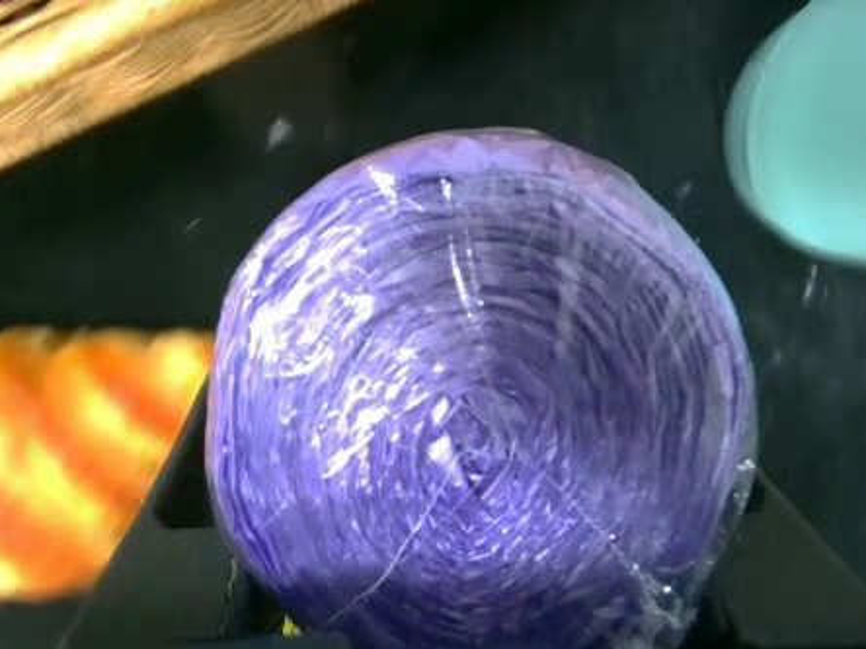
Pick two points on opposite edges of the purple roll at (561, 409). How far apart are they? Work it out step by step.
Real size ≈ 6.4 cm
Edges: (207, 409), (753, 409)
Size in pixels = 753 − 207 = 546 px
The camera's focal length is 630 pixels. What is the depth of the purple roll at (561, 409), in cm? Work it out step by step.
Depth = focal length × real size / size in pixels = 630 × 6.4 / 546 = 7.4 cm
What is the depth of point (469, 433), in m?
0.070
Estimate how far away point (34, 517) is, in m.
0.163
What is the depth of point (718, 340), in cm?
7.1
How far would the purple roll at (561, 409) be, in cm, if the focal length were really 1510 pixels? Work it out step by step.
Depth = focal length × real size / size in pixels = 1510 × 6.4 / 546 = 17.7 cm
